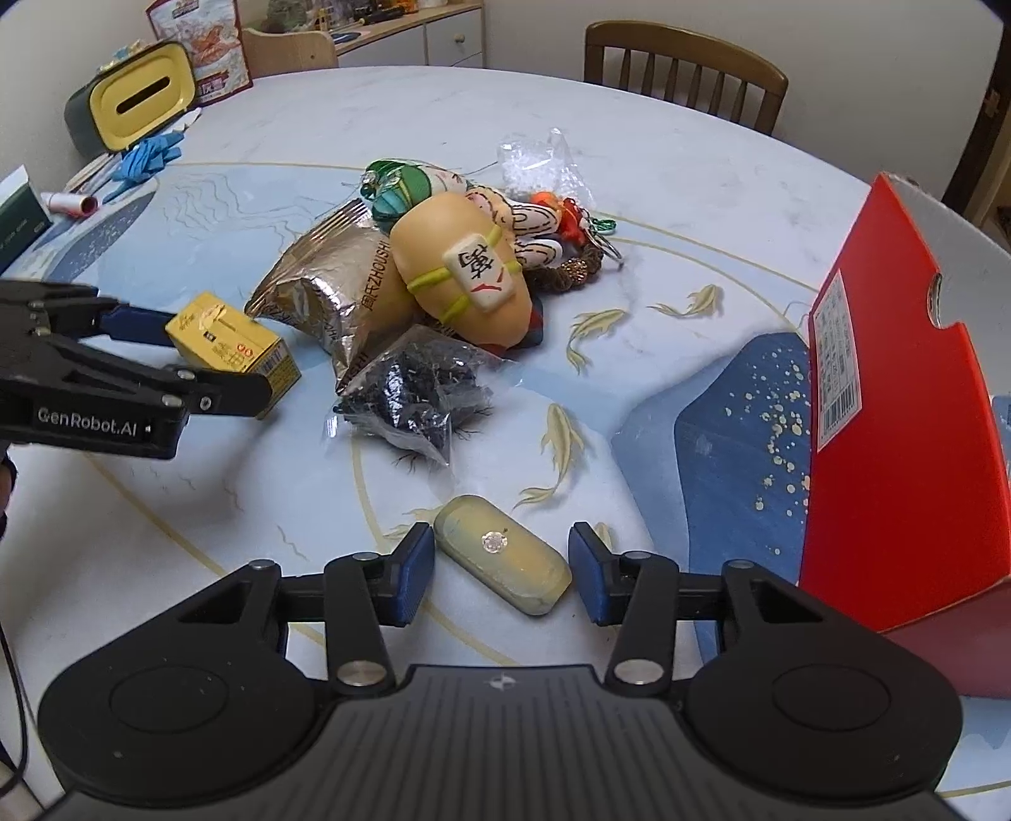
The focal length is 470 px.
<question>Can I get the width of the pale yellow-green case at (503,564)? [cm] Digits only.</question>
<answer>2.4</answer>
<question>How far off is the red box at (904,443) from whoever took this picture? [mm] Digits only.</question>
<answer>115</answer>
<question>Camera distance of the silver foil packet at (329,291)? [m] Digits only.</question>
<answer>0.188</answer>
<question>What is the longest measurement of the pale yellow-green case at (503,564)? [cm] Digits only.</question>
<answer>5.3</answer>
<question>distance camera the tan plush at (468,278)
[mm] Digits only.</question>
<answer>182</answer>
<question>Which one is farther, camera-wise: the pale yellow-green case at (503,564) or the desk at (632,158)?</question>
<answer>desk</answer>
